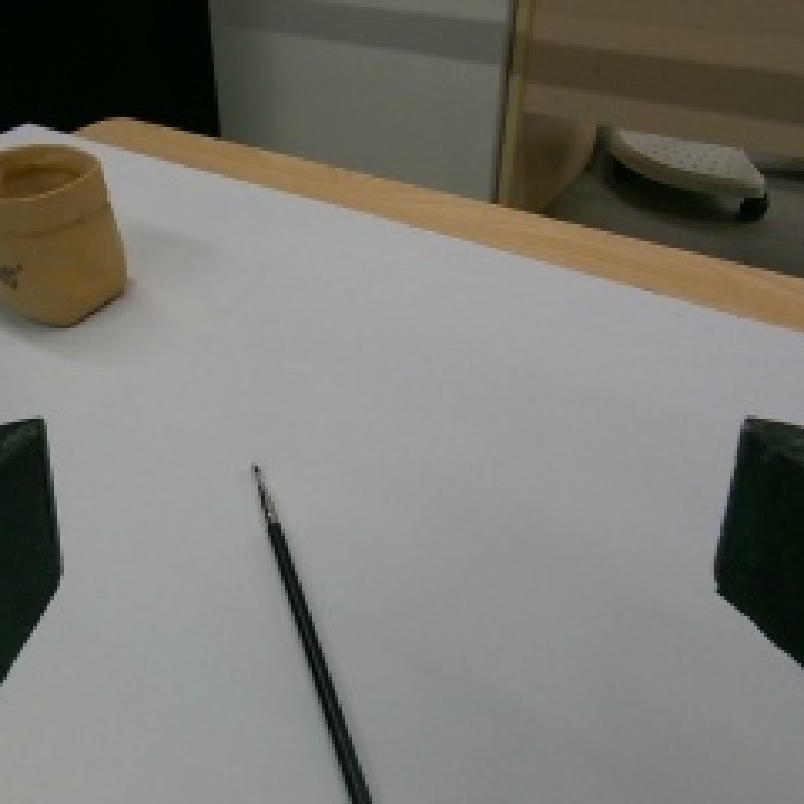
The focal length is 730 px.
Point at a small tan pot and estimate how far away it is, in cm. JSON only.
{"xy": [48, 242], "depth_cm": 37.6}
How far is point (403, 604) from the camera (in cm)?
25.9
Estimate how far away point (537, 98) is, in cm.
143.3
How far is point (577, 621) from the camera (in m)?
0.250
